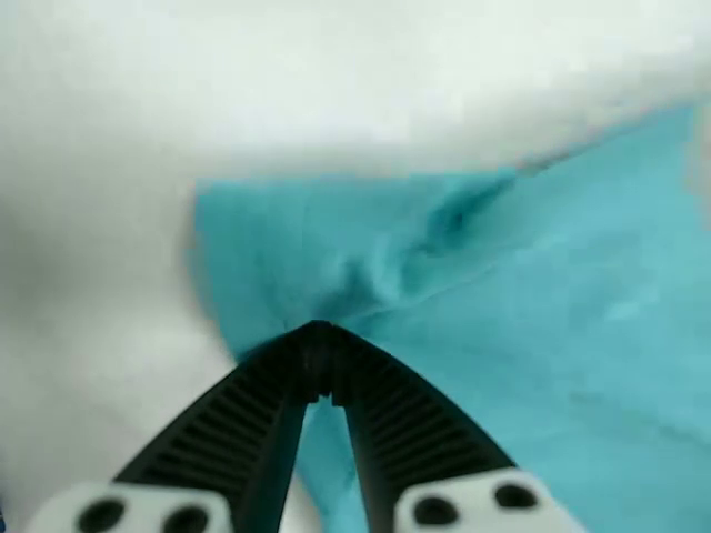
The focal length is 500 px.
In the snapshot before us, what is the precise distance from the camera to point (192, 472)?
0.082 metres

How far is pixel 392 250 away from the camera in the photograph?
4.62 inches

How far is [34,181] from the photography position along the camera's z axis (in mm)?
106

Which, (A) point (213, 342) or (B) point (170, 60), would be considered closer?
(B) point (170, 60)

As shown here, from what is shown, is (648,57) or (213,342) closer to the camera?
(648,57)

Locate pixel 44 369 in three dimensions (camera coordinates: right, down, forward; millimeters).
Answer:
(-79, 26, 128)

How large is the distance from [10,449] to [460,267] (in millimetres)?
134

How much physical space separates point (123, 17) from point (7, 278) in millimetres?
66

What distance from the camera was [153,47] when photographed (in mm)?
96

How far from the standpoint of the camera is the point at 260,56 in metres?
0.097

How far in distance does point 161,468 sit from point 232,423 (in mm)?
14

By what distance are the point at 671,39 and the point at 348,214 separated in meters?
0.073

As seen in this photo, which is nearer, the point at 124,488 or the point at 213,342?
the point at 124,488

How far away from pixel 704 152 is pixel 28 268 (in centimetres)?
15.4

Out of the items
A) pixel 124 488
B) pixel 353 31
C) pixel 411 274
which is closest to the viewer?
pixel 124 488

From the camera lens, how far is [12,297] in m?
0.118

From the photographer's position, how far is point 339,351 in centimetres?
11.8

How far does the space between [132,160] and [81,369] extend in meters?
0.059

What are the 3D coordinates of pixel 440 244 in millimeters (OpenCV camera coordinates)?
(20, -5, 120)

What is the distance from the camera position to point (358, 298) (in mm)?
121

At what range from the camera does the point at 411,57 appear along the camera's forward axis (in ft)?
0.320

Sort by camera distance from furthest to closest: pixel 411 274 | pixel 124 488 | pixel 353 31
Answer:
1. pixel 411 274
2. pixel 353 31
3. pixel 124 488

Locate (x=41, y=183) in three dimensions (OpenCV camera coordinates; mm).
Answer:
(-66, -17, 107)
